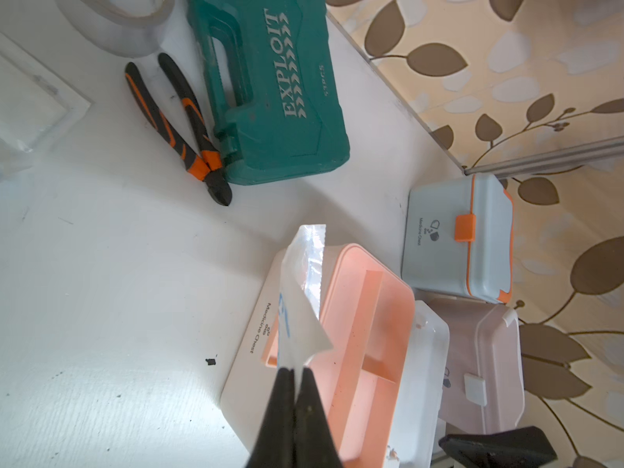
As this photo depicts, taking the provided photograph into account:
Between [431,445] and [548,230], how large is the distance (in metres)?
0.599

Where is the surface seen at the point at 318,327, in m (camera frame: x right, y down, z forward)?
(0.002, 0.033, 0.099)

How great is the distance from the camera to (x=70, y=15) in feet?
0.716

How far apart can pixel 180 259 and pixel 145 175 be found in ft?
0.299

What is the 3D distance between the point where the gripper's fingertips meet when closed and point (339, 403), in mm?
222

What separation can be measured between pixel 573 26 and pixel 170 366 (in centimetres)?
74.7

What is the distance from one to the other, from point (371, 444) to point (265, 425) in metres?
0.312

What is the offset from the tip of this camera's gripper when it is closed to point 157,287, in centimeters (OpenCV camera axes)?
(-15.8, 0.3, 17.0)

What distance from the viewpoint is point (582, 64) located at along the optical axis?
0.499 m

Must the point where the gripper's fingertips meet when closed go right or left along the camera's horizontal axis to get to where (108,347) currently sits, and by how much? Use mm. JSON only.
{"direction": "left", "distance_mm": 188}

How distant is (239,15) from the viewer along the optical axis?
28.3cm

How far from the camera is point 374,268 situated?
1.047ft

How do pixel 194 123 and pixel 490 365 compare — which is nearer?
pixel 194 123

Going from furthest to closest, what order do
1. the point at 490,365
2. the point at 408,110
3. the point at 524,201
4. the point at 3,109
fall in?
the point at 524,201
the point at 408,110
the point at 490,365
the point at 3,109

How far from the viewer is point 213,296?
0.304m

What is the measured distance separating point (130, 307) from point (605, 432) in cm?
86.6

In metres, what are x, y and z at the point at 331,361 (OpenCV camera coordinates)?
(0.020, 0.129, 0.284)

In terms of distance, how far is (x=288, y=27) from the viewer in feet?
1.068

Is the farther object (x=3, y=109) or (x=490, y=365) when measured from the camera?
(x=490, y=365)

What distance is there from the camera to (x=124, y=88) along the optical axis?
0.828 feet

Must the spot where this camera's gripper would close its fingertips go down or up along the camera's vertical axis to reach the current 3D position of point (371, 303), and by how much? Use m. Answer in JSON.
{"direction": "down", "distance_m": 0.027}

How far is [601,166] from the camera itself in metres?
0.665

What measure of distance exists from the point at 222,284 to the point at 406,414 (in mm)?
329

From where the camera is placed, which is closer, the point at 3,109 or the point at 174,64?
the point at 3,109

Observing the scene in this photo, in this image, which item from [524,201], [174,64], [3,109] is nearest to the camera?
[3,109]

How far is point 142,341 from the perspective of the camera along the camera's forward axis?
0.835ft

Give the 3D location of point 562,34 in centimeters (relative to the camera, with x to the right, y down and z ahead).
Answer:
(41.5, -31.1, 46.0)
